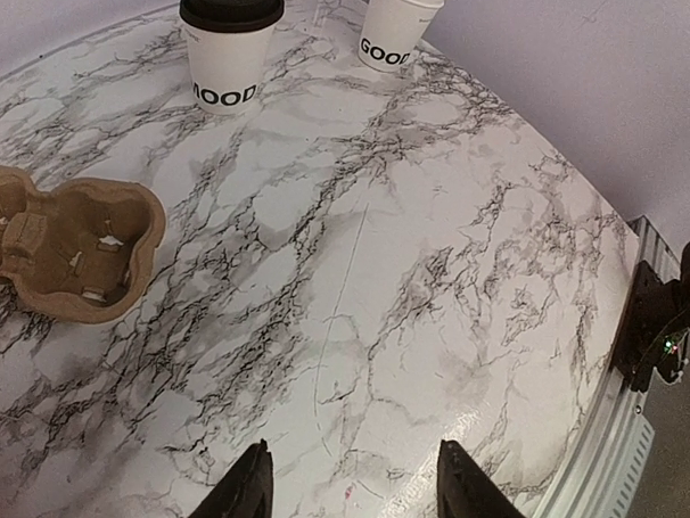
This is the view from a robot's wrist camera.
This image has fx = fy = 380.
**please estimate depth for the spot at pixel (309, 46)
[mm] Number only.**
441

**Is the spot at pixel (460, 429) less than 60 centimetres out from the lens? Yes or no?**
yes

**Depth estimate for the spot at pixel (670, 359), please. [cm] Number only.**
37.3

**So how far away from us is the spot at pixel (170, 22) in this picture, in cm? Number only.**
40.5

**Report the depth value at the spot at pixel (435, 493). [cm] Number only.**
23.9

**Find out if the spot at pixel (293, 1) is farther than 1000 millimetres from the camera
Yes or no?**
no

